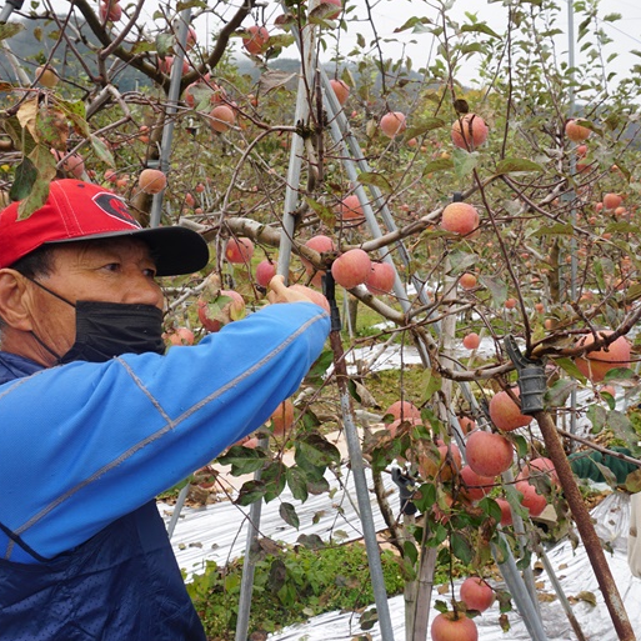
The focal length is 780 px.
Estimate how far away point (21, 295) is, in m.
0.935
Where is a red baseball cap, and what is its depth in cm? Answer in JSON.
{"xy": [89, 224], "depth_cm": 91.3}
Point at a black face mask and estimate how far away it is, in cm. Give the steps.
Pixel: (110, 330)
Opposite edges: (33, 332), (163, 331)
Size in the image = sqrt((163 - 33)^2 + (332 - 331)^2) = 130 px
Actual size: about 15.5 cm
Depth = focal length * actual size / size in the image = 780 * 15.5 / 130 = 93.0 cm
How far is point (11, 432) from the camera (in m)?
0.729
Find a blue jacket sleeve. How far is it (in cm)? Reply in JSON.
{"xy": [116, 430], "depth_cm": 74.2}
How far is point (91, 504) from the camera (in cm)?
75.6
